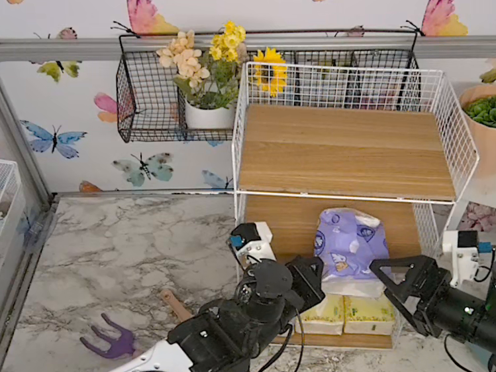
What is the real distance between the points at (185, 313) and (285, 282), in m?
0.481
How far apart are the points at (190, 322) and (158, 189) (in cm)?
72.1
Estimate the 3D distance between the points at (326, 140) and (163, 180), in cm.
61.9
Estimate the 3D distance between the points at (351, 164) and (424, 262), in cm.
17.2
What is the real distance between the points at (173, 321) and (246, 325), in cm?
47.2
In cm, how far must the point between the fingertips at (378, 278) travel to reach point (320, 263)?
8.8
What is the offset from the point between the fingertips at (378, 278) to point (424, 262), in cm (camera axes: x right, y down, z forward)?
3.8, -2.6, -8.8
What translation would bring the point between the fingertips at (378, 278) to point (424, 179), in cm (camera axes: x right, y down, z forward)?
5.4, -13.8, -3.9
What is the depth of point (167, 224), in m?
1.176
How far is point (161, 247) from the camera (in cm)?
113.4
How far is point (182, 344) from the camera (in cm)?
55.5
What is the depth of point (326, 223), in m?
0.787
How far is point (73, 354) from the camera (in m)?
0.973
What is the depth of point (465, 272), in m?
0.673
